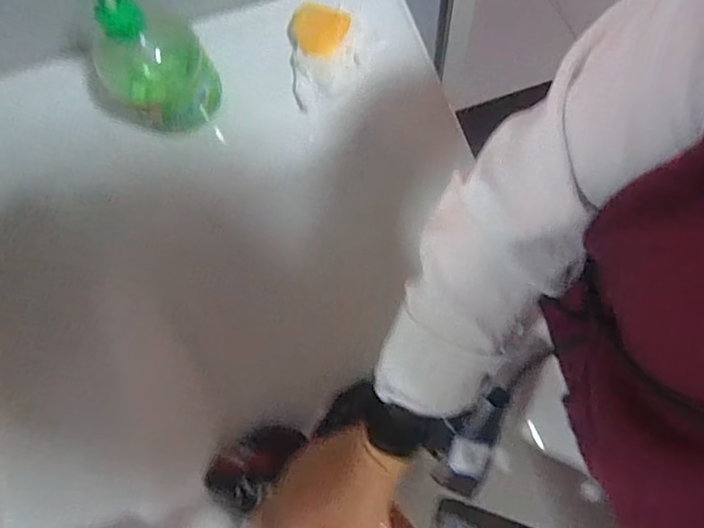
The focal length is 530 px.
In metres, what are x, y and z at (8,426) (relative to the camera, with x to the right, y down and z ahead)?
(-0.270, 0.127, 0.466)

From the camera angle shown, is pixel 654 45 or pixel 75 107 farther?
pixel 75 107

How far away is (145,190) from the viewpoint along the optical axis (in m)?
0.52

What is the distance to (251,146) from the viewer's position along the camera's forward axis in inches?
20.32

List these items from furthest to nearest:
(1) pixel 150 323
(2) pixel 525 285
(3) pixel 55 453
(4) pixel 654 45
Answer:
(1) pixel 150 323 → (3) pixel 55 453 → (2) pixel 525 285 → (4) pixel 654 45

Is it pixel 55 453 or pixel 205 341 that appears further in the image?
pixel 205 341

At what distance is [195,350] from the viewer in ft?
1.81

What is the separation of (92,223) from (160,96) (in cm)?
13.3

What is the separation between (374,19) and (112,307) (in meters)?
0.37

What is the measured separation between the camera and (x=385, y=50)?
20.12 inches

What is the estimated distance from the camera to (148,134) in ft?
1.69

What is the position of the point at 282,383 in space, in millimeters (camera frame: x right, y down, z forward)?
(-68, 120, 567)

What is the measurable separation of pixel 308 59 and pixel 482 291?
1.035ft

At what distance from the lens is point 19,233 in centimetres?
49.1

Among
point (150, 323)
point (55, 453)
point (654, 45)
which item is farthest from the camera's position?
point (150, 323)

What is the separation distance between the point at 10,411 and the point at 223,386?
0.17 metres

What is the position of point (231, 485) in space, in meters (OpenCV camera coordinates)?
(-0.106, 0.201, 0.519)

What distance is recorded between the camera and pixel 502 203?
0.906 ft

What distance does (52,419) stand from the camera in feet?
1.59

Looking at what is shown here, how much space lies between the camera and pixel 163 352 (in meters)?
0.54

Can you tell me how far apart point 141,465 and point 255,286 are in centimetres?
18.4

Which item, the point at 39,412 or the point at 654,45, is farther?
the point at 39,412
